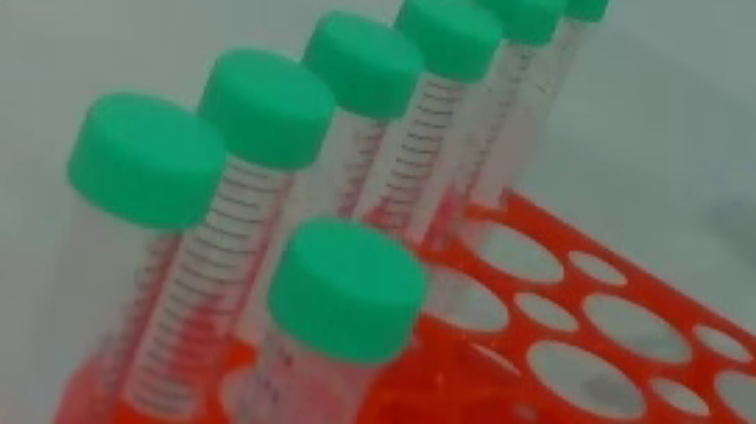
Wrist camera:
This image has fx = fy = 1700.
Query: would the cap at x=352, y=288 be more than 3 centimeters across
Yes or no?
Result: no
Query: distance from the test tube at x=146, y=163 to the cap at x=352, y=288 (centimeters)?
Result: 3.4 centimeters
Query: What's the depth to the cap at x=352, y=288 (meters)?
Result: 0.228 meters
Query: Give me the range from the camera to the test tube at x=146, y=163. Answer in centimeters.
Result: 23.5 centimeters
